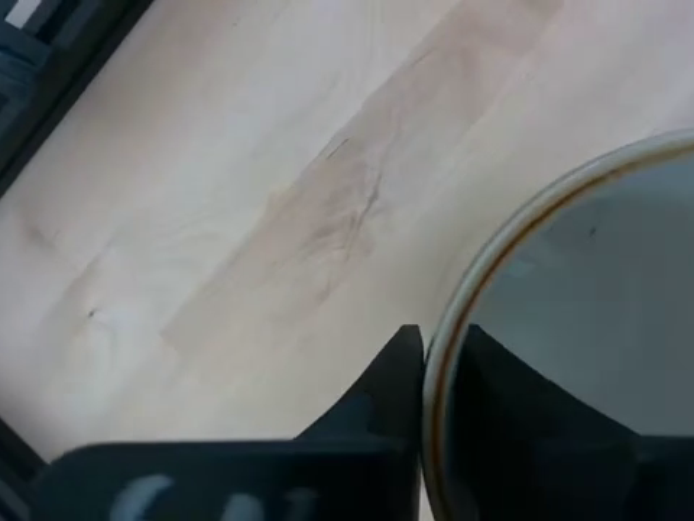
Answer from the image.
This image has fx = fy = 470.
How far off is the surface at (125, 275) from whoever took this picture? ~0.220 meters.
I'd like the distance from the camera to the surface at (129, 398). ~0.226 meters.
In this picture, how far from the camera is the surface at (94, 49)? ~0.206 meters.
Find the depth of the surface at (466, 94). ~0.181 meters.
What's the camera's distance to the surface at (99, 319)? ~0.225 meters.
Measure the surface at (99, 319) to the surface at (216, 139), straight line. ~0.099 meters.
